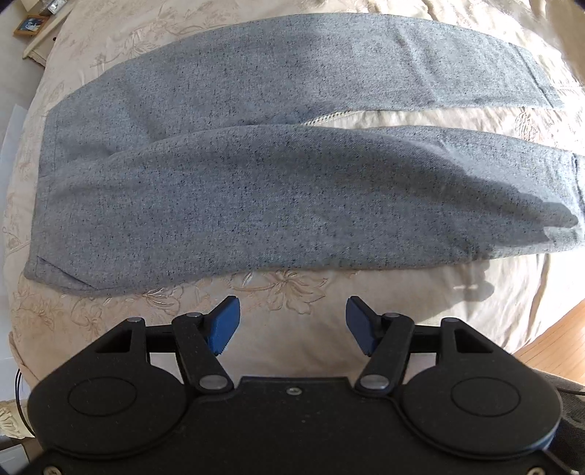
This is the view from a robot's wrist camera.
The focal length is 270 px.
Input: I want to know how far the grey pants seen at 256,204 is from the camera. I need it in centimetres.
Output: 25.1 centimetres
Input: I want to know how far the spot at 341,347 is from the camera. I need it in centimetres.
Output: 22.8 centimetres
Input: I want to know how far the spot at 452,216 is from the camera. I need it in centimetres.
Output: 23.0 centimetres
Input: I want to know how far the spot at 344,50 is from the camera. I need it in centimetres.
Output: 27.1 centimetres
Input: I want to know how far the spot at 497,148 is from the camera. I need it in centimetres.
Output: 22.8 centimetres
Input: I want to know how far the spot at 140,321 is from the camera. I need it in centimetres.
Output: 8.9 centimetres
